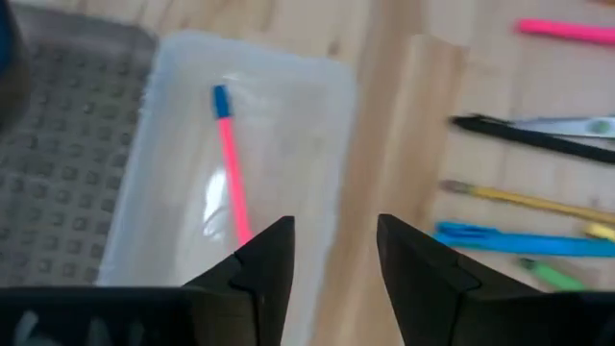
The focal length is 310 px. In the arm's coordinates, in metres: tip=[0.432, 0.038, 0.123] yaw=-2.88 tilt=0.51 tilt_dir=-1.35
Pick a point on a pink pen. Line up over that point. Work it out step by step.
Pink pen: pixel (539, 27)
Going straight down, the gripper lands at: (320, 229)
Gap right in the picture ≈ 0.174 m
Gap up in the picture ≈ 0.157 m
Picture right, in the arm's axes = (cos(yaw), sin(yaw)) = (cos(-2.88), sin(-2.88)) = (-0.966, -0.259)
Picture up, in the arm's axes = (-sin(yaw), cos(yaw)) = (0.259, -0.966)
Move = gap right × picture right + gap up × picture up = 0.174 × (-0.966, -0.259) + 0.157 × (0.259, -0.966) = (-0.127, -0.197) m
Target = tip + move = (0.432, 0.038) + (-0.127, -0.197) = (0.305, -0.159) m
Length of the move = √((-0.127)² + (-0.197)²) = 0.234 m
Already lined up (within 0.02 m)? 0.234 ≥ 0.02, so no
